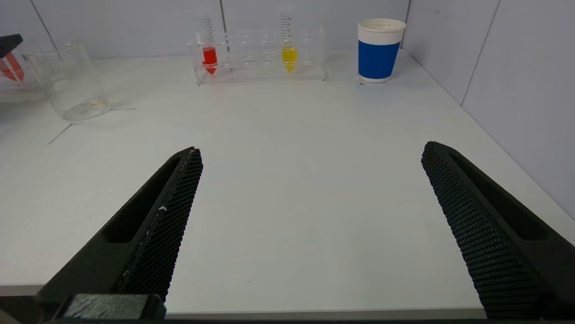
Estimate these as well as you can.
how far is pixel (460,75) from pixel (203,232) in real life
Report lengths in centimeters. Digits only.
43.2
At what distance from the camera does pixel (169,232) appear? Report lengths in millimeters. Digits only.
92
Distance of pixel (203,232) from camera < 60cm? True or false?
True.
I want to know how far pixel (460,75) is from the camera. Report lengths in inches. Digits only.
17.5
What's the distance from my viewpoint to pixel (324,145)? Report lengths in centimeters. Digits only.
37.5
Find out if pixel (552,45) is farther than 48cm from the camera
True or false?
False.
